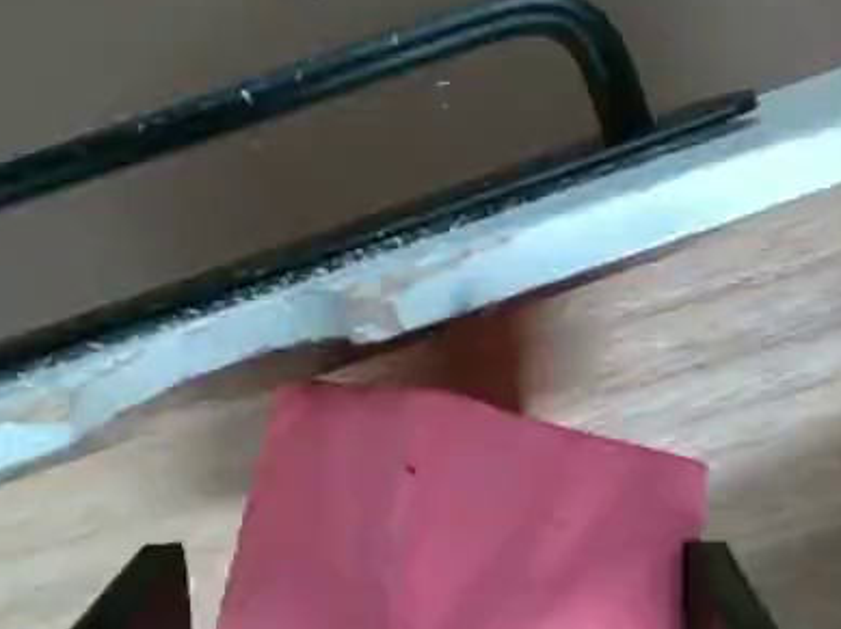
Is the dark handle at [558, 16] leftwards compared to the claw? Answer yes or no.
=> no
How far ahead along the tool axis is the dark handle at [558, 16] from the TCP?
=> About 0.6 cm, forward only.
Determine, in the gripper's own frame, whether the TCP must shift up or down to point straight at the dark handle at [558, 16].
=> It's up in the gripper's frame.
